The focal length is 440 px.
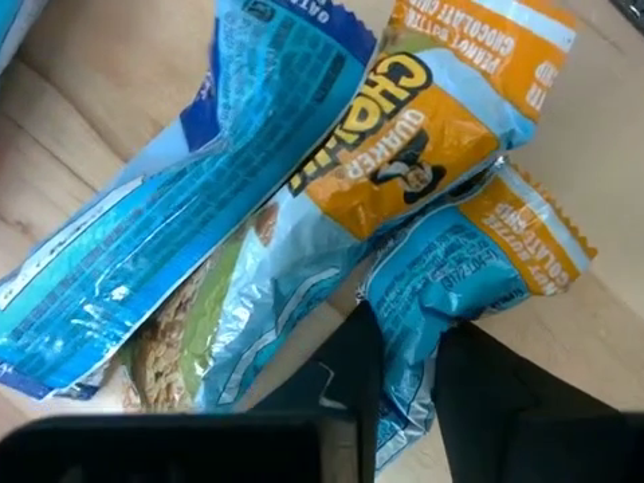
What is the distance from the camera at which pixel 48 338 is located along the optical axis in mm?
103

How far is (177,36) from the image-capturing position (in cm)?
10.6

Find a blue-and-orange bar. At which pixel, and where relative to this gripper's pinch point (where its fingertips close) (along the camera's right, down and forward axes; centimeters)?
(448, 274), offset (0.3, -1.4, -2.7)

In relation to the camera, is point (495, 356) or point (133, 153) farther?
point (133, 153)

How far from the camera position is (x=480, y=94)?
0.233ft

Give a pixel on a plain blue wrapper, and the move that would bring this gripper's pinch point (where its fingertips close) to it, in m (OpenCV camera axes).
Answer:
[160,262], offset (-0.054, -0.016, -0.015)

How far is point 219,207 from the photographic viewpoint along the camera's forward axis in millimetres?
87

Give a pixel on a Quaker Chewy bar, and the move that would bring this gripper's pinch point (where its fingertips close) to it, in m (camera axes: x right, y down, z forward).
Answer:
(395, 153), offset (-0.009, -0.035, -0.036)

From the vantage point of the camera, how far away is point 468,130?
0.070 m

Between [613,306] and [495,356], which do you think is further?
[613,306]

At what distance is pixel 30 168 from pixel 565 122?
0.135 metres

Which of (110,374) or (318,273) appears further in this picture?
(110,374)

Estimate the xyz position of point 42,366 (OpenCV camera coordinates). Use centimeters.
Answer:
(-6.5, 3.0, 10.8)

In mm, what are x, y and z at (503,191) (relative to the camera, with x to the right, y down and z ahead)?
(35, -10, 80)

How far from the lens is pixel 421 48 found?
0.075 metres

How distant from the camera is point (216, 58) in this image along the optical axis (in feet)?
0.261

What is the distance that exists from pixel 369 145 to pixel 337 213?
1.3cm

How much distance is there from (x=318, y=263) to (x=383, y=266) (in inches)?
0.64

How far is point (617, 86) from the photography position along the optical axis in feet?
0.297
